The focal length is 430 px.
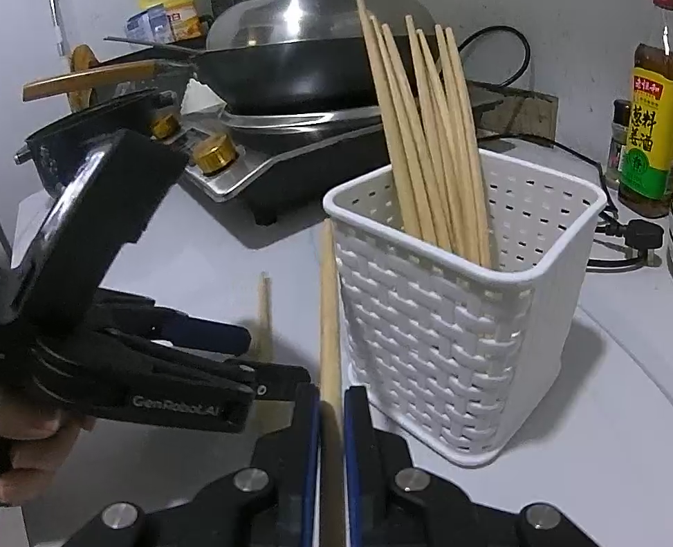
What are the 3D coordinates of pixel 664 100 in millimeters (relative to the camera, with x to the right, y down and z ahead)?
(319, -170, 295)

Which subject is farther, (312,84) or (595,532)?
(312,84)

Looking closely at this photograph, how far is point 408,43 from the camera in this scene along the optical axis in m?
0.38

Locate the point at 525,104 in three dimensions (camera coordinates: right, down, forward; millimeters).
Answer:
(282, -253, 553)

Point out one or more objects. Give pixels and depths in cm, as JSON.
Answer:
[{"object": "white perforated basket", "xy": [461, 319], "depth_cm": 14.4}, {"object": "black wok", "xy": [294, 77], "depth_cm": 39.0}]

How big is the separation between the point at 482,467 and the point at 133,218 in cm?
19.2

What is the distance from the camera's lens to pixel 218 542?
5.9 cm

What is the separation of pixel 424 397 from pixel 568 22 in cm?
54.9

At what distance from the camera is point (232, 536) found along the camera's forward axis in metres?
0.06

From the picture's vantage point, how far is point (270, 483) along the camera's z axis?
0.07m

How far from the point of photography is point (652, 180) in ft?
1.13

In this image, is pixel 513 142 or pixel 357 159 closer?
pixel 357 159

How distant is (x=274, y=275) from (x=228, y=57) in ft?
0.77

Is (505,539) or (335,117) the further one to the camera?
(335,117)

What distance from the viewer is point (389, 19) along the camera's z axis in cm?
39.1

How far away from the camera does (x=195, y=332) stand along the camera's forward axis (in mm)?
243

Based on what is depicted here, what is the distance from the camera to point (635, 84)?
32.3 cm

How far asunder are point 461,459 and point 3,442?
8.47 inches
